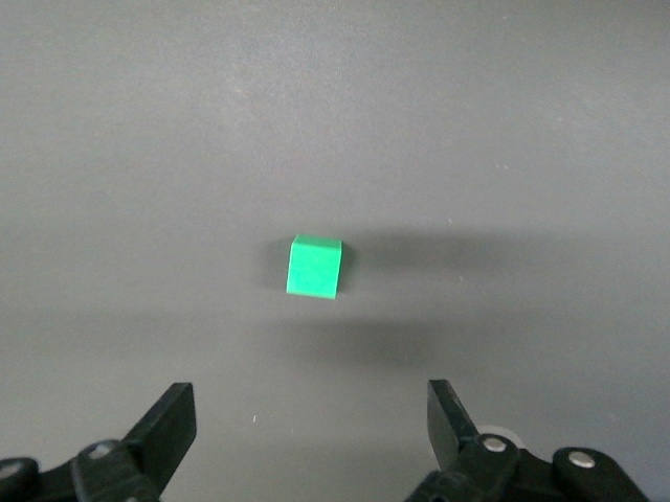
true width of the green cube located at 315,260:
4 centimetres
